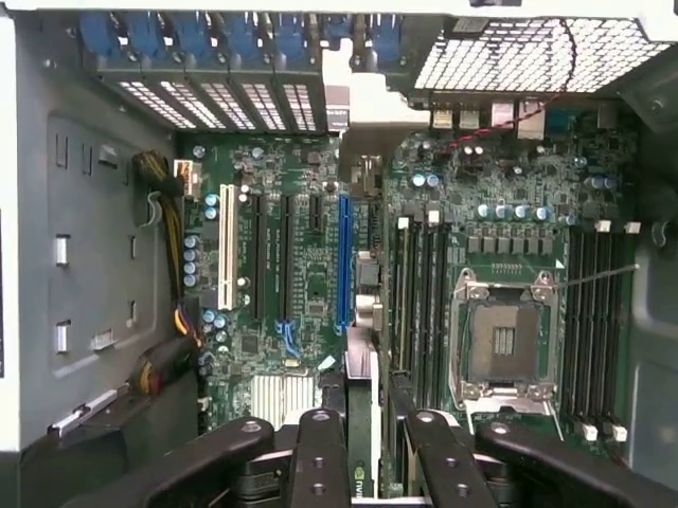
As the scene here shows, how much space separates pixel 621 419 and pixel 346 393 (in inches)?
10.47

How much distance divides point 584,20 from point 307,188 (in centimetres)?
18.2

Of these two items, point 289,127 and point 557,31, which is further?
point 289,127

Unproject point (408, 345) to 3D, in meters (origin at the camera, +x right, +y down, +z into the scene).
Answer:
(0.050, 0.061, 0.295)

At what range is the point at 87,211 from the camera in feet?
0.648

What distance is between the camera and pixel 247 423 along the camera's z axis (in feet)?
0.330

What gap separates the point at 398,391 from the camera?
131 millimetres

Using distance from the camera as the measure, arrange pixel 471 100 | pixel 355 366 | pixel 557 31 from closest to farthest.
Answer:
pixel 355 366
pixel 557 31
pixel 471 100

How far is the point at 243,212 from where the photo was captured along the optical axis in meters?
0.295

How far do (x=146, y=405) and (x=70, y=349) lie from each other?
52 millimetres

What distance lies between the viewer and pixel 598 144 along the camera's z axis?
0.293m

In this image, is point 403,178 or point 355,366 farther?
point 403,178

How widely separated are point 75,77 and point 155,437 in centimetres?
18.6

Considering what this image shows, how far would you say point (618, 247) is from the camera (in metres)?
0.291

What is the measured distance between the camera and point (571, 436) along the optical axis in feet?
0.971

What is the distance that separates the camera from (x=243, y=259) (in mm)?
296

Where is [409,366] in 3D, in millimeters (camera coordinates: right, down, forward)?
(51, 76, 295)
